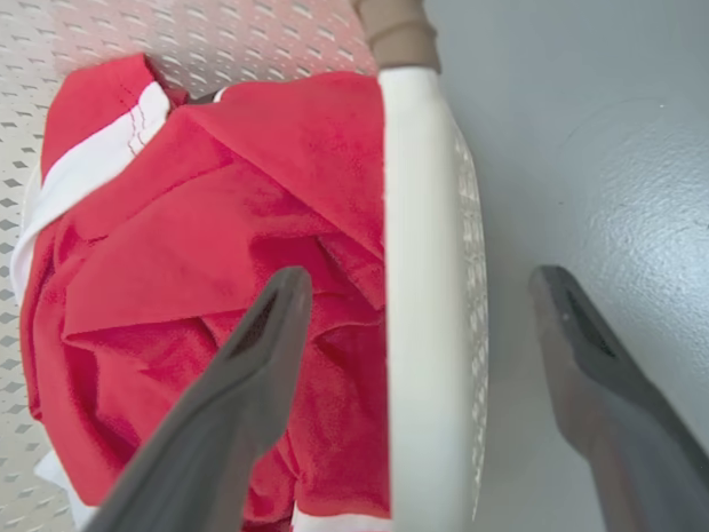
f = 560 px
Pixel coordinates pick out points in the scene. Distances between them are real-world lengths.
The vector from the spot at pixel (694, 460) to the spot at pixel (2, 352) has a length of 28 cm.
A straight line from the spot at pixel (672, 212) to the spot at pixel (650, 264) would be 2 cm long.
Looking at the spot at pixel (694, 460) and the spot at pixel (347, 407), the camera sits closer to the spot at pixel (694, 460).
In this photo, of the spot at pixel (2, 352) and the spot at pixel (332, 502), the one closer to the camera is the spot at pixel (332, 502).
